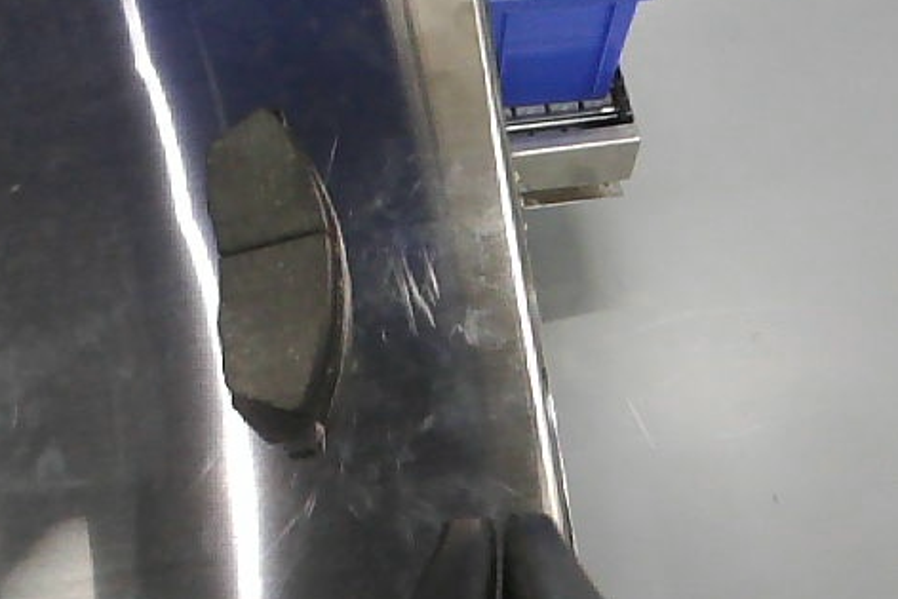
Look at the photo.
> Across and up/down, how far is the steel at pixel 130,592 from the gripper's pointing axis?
9.8 centimeters to the left, then 8.0 centimeters down
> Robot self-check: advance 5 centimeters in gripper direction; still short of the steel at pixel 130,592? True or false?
true
